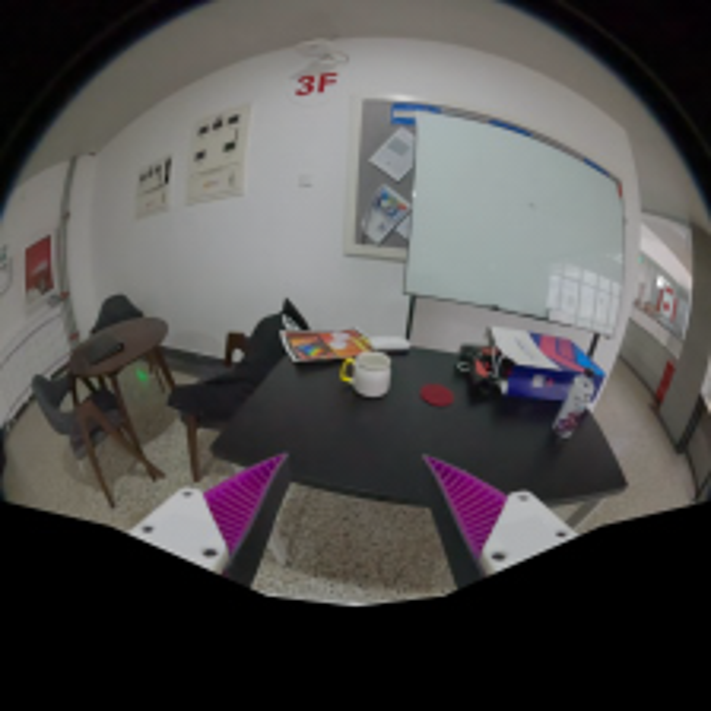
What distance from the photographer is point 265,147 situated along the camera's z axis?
131.4cm

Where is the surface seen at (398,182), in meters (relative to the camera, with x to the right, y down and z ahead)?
(0.233, -0.947, 1.306)

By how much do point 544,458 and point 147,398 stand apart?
247.0cm

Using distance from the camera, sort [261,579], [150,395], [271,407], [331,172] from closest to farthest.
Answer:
[271,407], [261,579], [331,172], [150,395]

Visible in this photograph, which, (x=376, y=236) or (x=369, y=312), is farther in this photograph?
(x=369, y=312)

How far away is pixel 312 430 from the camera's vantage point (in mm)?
563

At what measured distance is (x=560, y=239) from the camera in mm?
919

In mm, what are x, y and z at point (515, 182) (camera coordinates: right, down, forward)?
(701, -755, 882)

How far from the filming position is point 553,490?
403 mm

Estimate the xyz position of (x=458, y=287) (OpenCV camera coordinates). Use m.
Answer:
(0.438, -0.288, 1.107)

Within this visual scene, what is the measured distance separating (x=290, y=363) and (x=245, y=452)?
35.4 cm

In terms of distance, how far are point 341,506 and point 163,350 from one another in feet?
7.216

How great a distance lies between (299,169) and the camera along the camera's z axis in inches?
53.89

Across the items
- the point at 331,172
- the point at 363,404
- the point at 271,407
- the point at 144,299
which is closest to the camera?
the point at 271,407

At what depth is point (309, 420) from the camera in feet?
1.925

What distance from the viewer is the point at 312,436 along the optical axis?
54.6 centimetres

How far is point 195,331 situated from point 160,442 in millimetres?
1010

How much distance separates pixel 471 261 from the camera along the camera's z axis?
105.8 centimetres

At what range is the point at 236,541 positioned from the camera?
0.074 m

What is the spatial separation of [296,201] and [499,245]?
116.9cm

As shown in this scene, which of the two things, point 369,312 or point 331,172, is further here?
point 369,312

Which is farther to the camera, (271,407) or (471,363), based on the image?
(471,363)

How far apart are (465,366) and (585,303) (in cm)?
84.3
